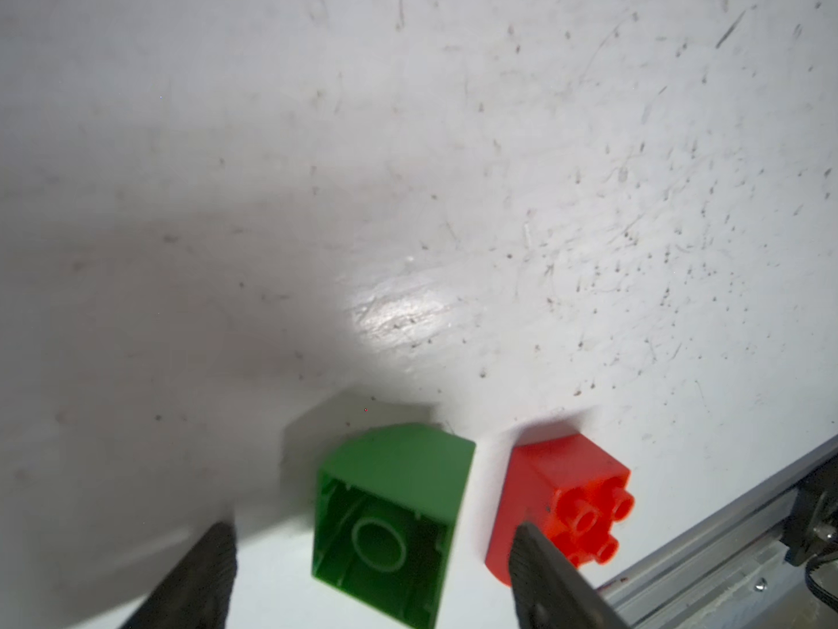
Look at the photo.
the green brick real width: 3.1 centimeters
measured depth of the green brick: 8.5 centimeters
